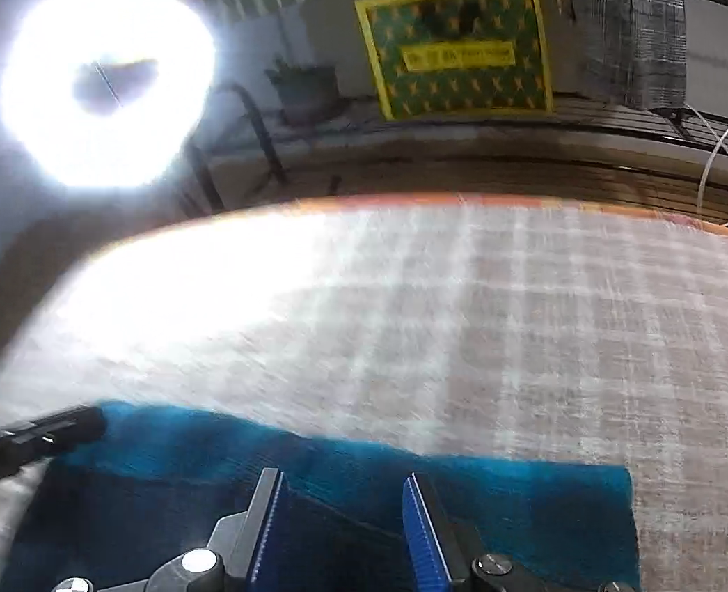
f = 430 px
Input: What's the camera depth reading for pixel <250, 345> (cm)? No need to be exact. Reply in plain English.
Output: The estimated depth of pixel <250, 345> from the camera is 31 centimeters.
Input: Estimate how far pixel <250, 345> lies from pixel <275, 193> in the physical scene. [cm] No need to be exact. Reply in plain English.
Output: The actual distance between pixel <275, 193> and pixel <250, 345> is close to 98 centimeters.
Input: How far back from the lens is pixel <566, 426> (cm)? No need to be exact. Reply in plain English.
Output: The camera is separated from pixel <566, 426> by 20 centimeters.
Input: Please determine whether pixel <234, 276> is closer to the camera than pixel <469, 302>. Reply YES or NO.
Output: NO.
